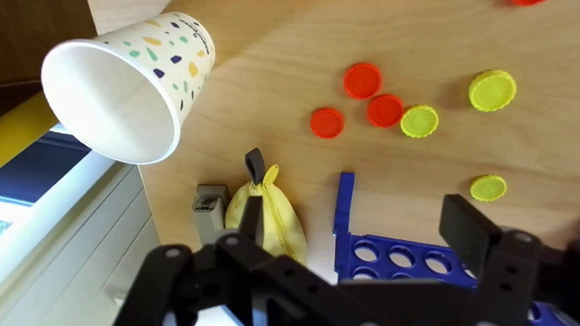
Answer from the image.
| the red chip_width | 1.3 inches |
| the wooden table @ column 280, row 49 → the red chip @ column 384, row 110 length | 4.2 inches |
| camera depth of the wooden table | 11.1 inches |
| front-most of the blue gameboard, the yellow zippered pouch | The blue gameboard |
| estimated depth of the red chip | 11.7 inches |
